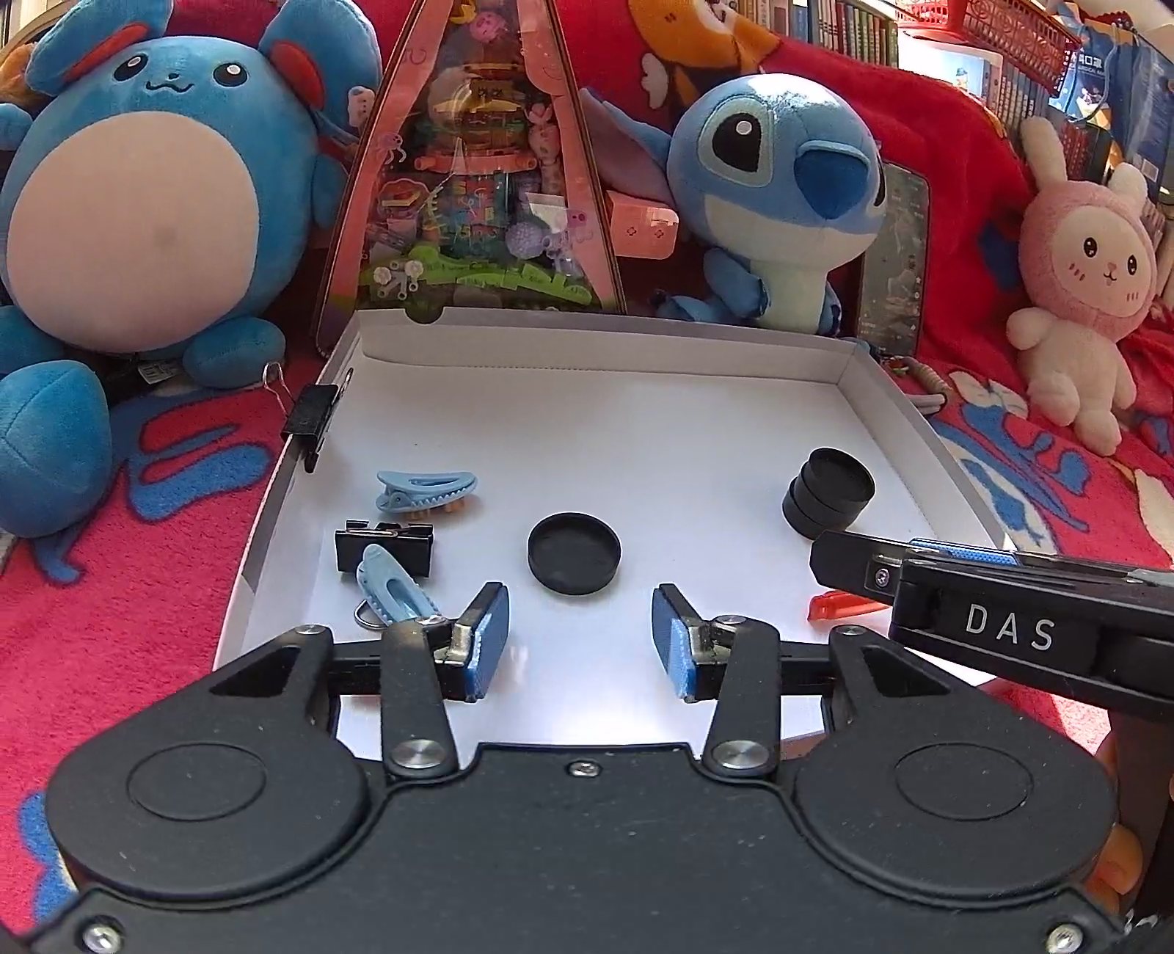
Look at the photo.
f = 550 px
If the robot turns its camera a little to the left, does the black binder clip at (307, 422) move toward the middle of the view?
yes

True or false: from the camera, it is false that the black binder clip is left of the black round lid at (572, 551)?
false

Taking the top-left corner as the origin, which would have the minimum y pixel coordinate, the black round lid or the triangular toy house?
the triangular toy house

